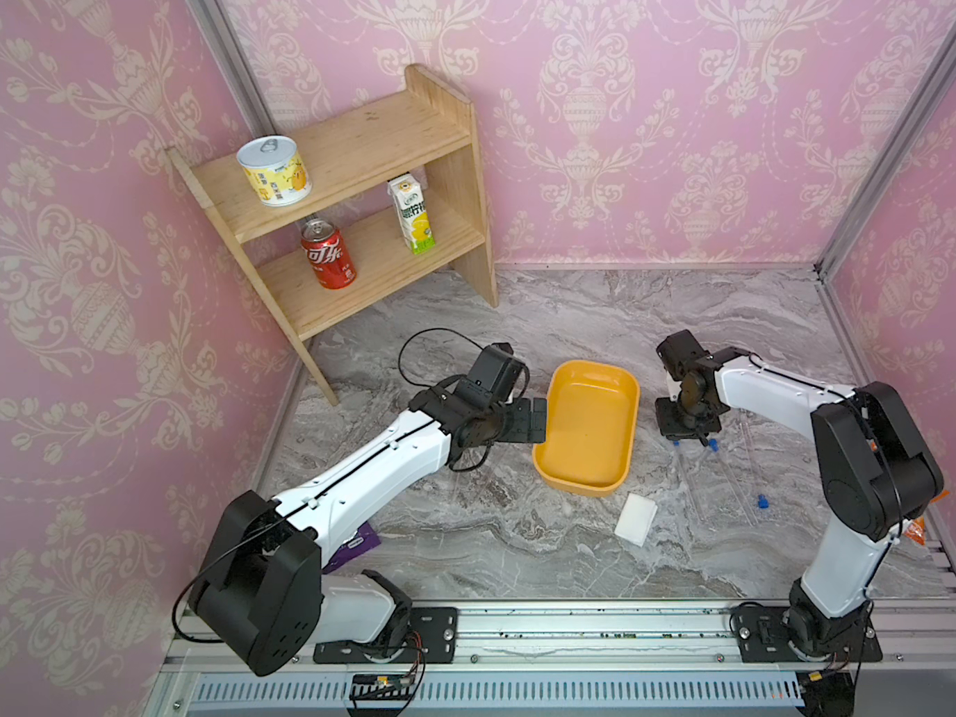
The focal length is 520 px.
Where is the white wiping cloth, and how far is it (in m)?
(638, 515), 0.863 m
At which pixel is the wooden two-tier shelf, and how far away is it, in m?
(324, 217), 1.156 m
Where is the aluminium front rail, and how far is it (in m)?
(491, 634), 0.768 m
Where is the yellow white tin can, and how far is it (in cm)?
(274, 166), 67.3 cm
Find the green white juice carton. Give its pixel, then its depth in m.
(406, 192), 0.867 m
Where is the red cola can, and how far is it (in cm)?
(323, 241), 82.1 cm
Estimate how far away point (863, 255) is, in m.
1.130
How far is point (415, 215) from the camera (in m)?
0.896
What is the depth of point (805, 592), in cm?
65.6
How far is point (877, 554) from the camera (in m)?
0.552
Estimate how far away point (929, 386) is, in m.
0.929
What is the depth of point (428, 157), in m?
0.796
